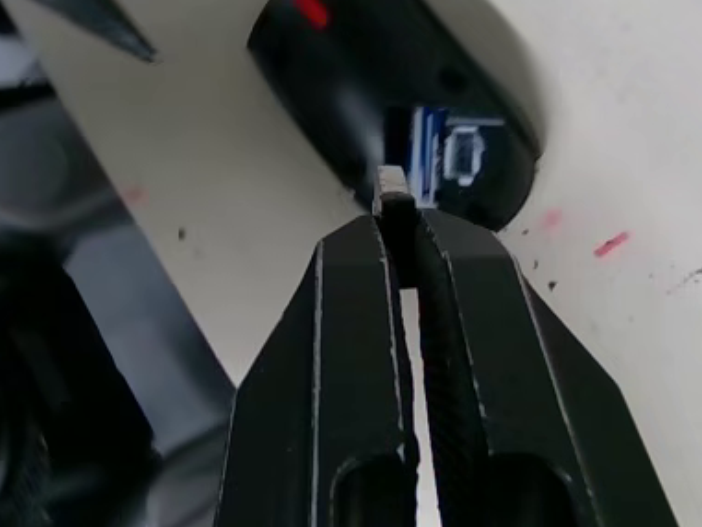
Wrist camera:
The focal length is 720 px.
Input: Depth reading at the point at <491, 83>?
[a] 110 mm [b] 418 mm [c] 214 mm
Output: [c] 214 mm
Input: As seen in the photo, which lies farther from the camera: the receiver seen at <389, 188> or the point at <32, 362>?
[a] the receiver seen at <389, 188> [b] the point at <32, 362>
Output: [b] the point at <32, 362>
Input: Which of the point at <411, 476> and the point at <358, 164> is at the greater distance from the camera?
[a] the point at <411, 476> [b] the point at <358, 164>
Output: [b] the point at <358, 164>
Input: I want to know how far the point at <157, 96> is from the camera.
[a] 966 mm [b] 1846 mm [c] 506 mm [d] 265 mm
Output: [d] 265 mm
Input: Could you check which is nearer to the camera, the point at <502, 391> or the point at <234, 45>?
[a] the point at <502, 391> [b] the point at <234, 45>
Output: [a] the point at <502, 391>
